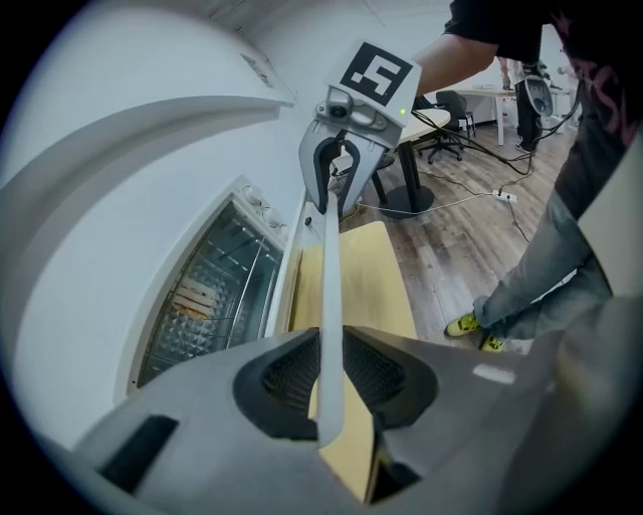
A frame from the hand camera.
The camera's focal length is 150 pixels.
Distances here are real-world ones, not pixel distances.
The direct distance between pixel (x=430, y=249) and pixel (x=345, y=294) works out to 101.4 cm.
From the viewpoint of this photo, pixel (x=436, y=243) is 99.4 cm away.
The estimated distance from the bar seen at (x=330, y=302) to pixel (x=244, y=220) is 27.2 cm.
From the viewpoint of this photo, the bar seen at (x=330, y=302) is 12.3 cm away.
The segment joining pixel (x=381, y=200) and pixel (x=430, y=202) has a length of 51.0 cm.
The segment joining pixel (x=436, y=243) and pixel (x=192, y=284) has a length of 134.5 cm.
Pixel (x=345, y=294) has a depth from the camera of 31.0 cm.
Comparing pixel (x=430, y=202) and pixel (x=192, y=284), the smaller distance from the camera belongs to pixel (x=192, y=284).
